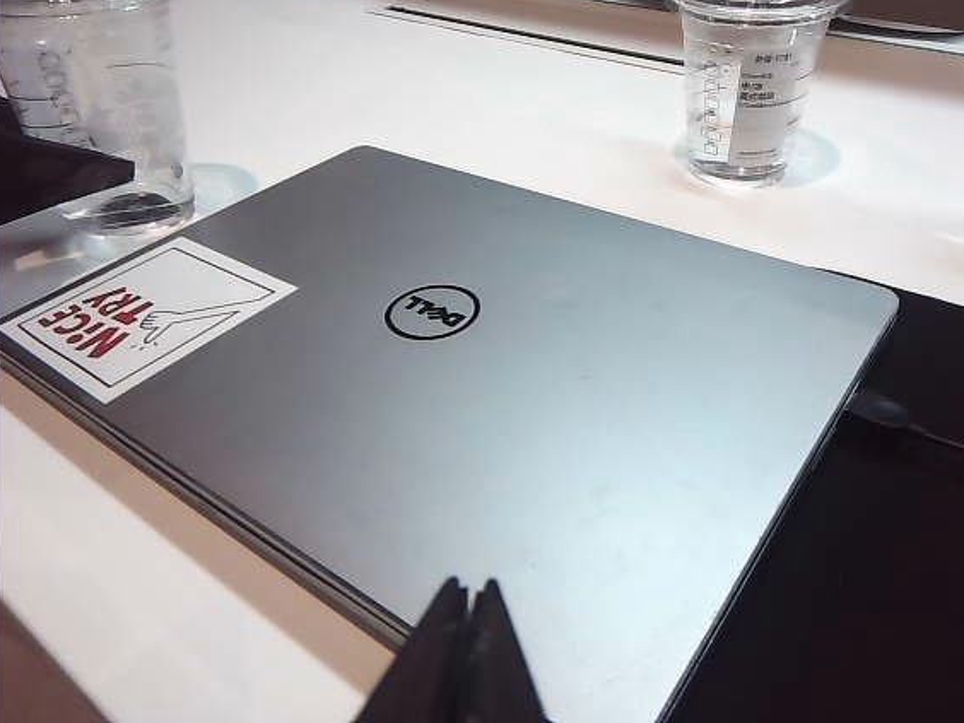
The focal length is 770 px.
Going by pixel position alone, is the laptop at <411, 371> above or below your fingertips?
Above.
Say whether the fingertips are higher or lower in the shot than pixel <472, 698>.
Higher.
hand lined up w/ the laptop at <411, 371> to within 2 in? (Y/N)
N.
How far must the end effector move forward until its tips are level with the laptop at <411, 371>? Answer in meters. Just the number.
0.179
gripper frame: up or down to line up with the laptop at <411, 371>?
down
